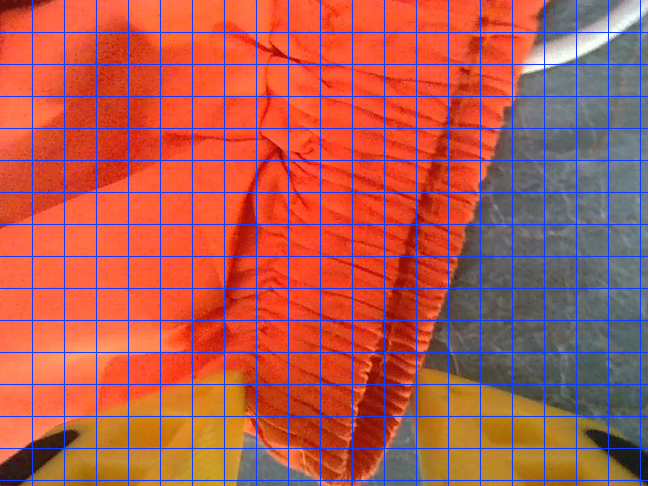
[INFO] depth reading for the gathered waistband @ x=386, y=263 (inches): 3.4
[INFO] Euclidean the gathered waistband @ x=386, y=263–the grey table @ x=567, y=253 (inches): 1.6
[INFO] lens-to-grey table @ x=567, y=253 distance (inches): 3.4
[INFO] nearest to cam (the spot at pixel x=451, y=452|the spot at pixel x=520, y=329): spot at pixel x=451, y=452
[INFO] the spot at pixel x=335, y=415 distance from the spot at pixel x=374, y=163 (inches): 2.3
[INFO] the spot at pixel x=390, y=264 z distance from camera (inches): 3.4
